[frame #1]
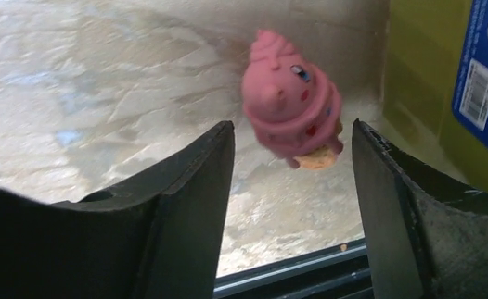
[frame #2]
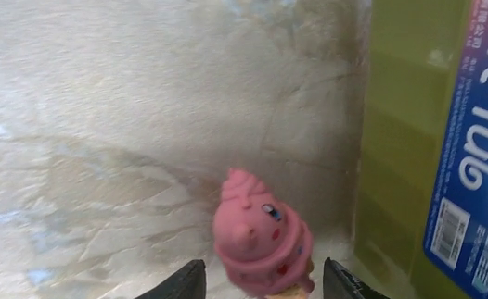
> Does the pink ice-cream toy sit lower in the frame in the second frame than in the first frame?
yes
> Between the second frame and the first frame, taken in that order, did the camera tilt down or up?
down
